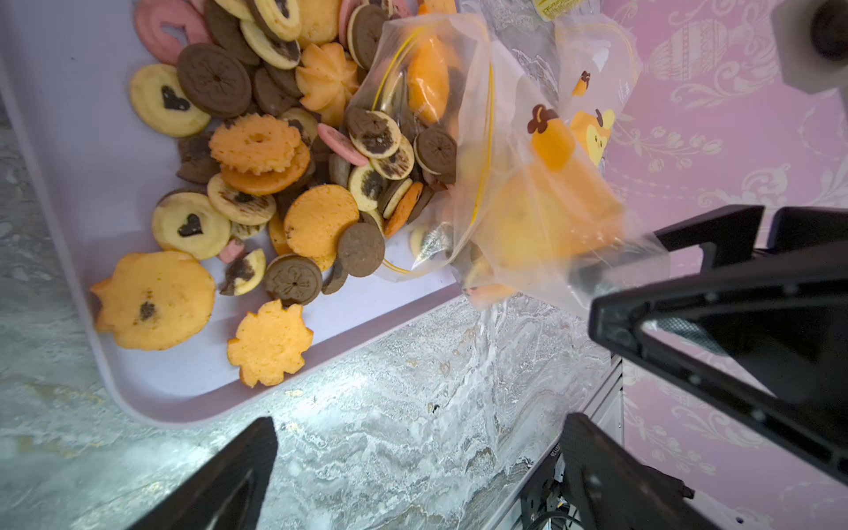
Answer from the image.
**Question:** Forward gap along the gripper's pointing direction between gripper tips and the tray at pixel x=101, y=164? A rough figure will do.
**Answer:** Approximately 7 centimetres.

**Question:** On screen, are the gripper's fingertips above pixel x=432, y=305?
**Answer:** No.

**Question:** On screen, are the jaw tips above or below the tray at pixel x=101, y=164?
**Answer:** Below.

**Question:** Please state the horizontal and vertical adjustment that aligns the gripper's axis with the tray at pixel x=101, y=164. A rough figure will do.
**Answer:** 14 centimetres to the left, then 6 centimetres up.

